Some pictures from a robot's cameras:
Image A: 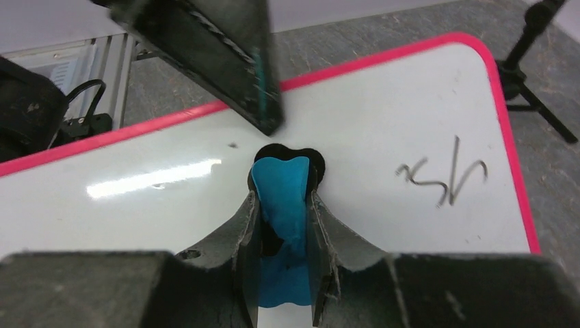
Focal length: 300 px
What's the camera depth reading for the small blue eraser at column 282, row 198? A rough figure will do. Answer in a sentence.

From where the picture was taken, the small blue eraser at column 282, row 198 is about 133 mm away.

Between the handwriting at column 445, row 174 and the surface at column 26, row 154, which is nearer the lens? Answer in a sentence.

Of the surface at column 26, row 154 and the handwriting at column 445, row 174, the one in front from the camera's view is the handwriting at column 445, row 174.

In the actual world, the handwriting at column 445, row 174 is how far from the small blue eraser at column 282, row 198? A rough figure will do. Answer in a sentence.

As the crow flies, the handwriting at column 445, row 174 to the small blue eraser at column 282, row 198 is 99 mm.

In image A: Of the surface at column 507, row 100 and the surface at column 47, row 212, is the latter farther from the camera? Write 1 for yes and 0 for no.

0

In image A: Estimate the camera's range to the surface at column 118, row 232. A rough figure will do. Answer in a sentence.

The camera sees the surface at column 118, row 232 at a depth of 149 mm.

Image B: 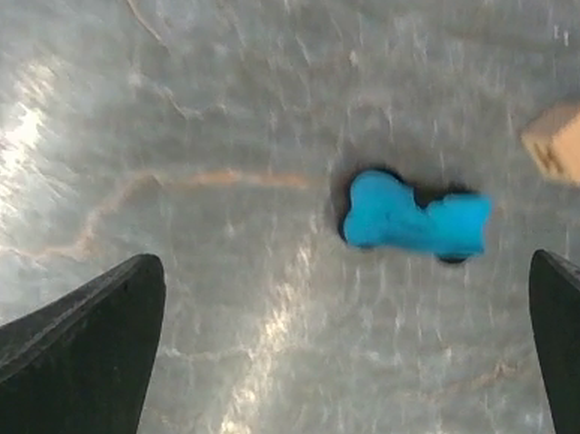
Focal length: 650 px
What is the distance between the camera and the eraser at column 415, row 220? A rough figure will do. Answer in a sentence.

Seen from the camera, the eraser at column 415, row 220 lies at a depth of 302 mm.

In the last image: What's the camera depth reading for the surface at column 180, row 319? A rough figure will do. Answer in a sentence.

The range from the camera to the surface at column 180, row 319 is 306 mm.

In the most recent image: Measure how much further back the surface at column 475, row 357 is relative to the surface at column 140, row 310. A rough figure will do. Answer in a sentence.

Along the optical axis, the surface at column 475, row 357 is offset behind the surface at column 140, row 310 by 211 mm.

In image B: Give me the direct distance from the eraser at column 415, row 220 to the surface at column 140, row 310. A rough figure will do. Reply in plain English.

Straight-line distance, the eraser at column 415, row 220 to the surface at column 140, row 310: 189 mm.

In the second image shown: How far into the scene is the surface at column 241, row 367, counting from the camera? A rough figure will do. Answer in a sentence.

From where the picture was taken, the surface at column 241, row 367 is about 317 mm away.

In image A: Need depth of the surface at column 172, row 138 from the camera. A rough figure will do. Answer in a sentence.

Seen from the camera, the surface at column 172, row 138 lies at a depth of 151 mm.

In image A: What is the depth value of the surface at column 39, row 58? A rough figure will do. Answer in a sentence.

Relative to the camera, the surface at column 39, row 58 sits at a depth of 519 mm.

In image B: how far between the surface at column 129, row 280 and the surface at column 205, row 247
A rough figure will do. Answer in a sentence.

A string stretched from the surface at column 129, row 280 to the surface at column 205, row 247 would measure 172 mm.

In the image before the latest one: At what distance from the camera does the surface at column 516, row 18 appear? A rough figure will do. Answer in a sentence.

The estimated depth of the surface at column 516, row 18 from the camera is 497 mm.

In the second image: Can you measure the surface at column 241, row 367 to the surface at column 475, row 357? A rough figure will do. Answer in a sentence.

distance from the surface at column 241, row 367 to the surface at column 475, row 357 is roughly 127 mm

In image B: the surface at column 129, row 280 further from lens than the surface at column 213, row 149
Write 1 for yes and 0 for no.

0

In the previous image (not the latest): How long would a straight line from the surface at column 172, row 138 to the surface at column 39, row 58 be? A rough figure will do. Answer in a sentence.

The surface at column 172, row 138 and the surface at column 39, row 58 sit about 558 mm from each other.

